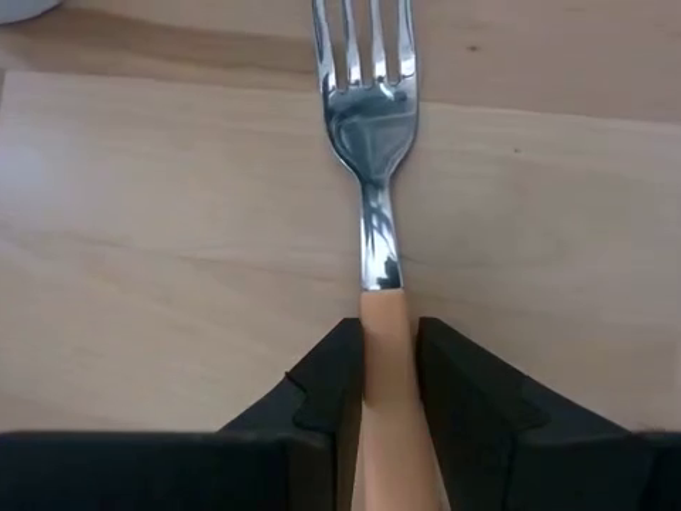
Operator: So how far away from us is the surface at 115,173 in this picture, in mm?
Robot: 127
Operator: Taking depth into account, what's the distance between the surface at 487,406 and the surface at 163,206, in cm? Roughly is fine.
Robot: 10
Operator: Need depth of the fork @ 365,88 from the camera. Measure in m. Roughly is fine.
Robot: 0.12
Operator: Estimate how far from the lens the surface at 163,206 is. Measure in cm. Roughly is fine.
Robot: 13
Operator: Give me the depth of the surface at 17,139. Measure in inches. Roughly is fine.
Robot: 5
